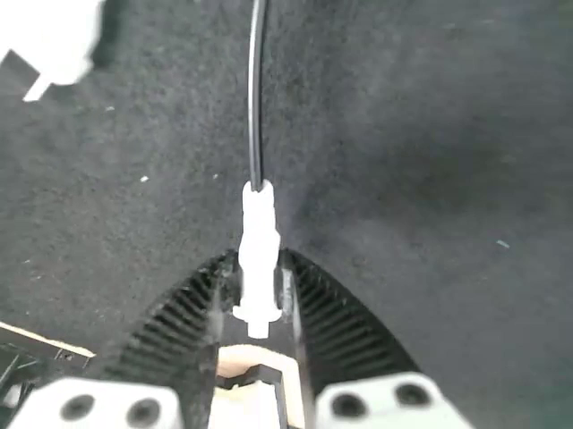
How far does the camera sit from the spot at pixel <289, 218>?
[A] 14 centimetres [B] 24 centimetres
[A] 14 centimetres
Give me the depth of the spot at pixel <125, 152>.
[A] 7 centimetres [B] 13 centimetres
[B] 13 centimetres
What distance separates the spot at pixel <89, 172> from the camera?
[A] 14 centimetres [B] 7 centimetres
[A] 14 centimetres
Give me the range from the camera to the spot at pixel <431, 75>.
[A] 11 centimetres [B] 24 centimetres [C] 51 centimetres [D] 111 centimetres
[A] 11 centimetres
